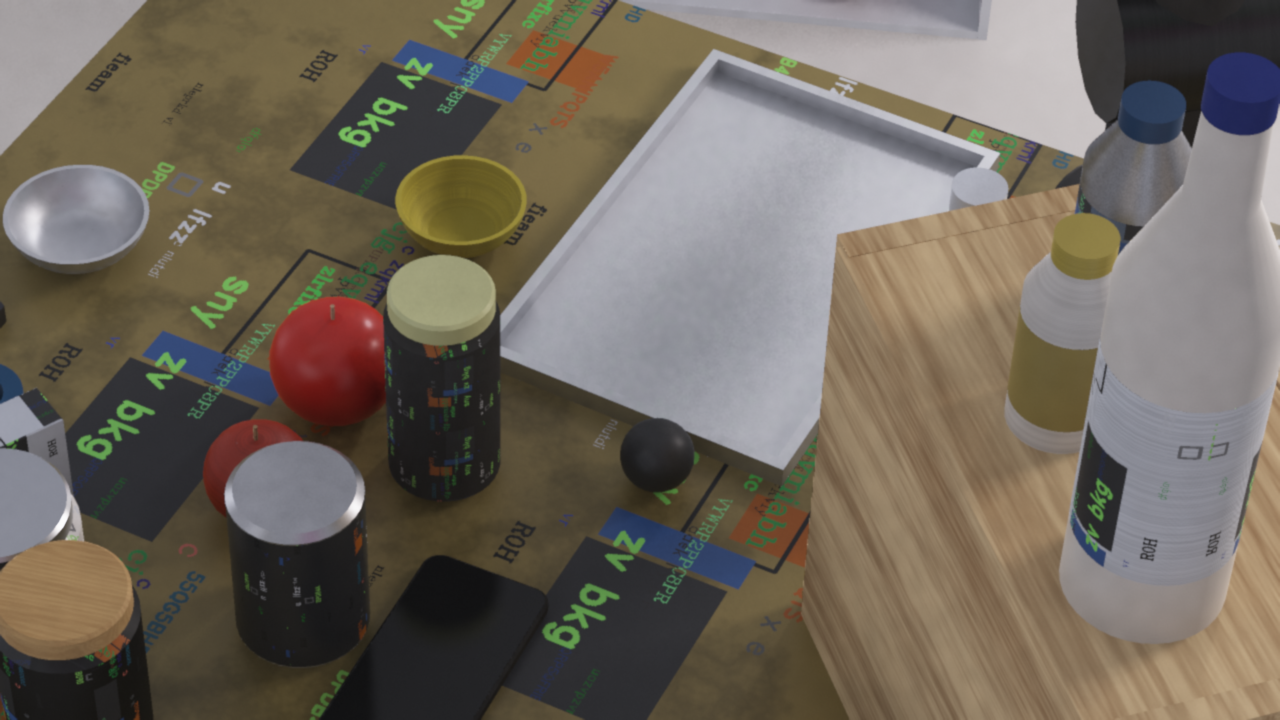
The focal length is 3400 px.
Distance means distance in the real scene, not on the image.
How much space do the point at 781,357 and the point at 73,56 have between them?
1635 millimetres

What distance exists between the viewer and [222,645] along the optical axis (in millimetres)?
1867

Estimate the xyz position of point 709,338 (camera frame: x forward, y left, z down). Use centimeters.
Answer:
(203.9, -4.2, -1.3)

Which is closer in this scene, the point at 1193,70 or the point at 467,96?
the point at 1193,70

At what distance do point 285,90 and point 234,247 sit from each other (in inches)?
5.82

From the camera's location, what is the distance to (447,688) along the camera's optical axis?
184.0 cm

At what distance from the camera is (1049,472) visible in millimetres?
1590

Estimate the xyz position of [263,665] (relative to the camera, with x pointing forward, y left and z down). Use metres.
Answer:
(1.858, 0.206, 0.167)

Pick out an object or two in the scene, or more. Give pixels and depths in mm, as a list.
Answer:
- ball [657, 455]: 1925 mm
- tray [724, 261]: 2086 mm

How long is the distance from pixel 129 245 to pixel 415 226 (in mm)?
175

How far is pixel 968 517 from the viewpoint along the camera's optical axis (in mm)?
1581

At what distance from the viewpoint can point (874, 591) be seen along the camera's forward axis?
175.0 cm

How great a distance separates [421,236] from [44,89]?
58.62 inches

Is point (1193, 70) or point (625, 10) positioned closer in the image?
point (1193, 70)

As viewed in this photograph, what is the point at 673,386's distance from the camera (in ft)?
6.595

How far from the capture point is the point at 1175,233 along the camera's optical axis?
4.517 feet

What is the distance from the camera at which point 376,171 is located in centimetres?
213.8

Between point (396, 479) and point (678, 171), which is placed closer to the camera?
point (396, 479)
